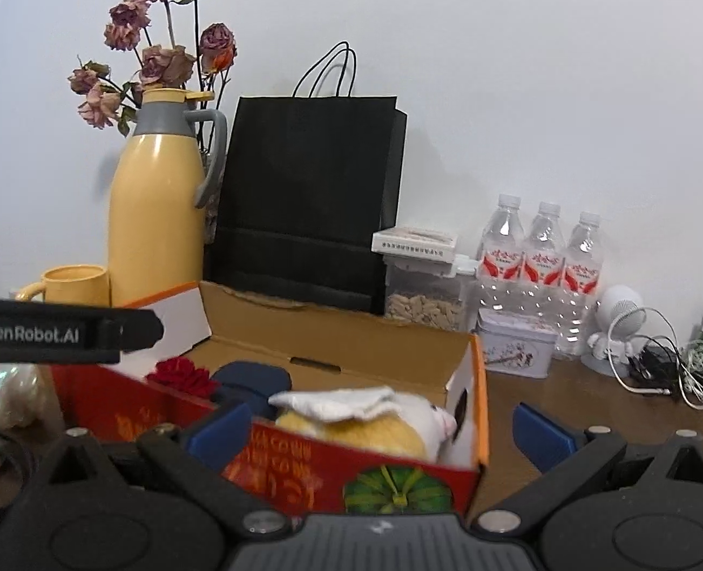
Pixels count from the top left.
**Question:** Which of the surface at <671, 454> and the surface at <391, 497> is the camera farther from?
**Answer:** the surface at <391, 497>

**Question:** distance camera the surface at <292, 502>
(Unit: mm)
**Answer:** approximately 209 mm

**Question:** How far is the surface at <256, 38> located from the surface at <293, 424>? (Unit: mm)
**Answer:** approximately 680 mm

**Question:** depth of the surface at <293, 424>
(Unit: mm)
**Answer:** approximately 230 mm

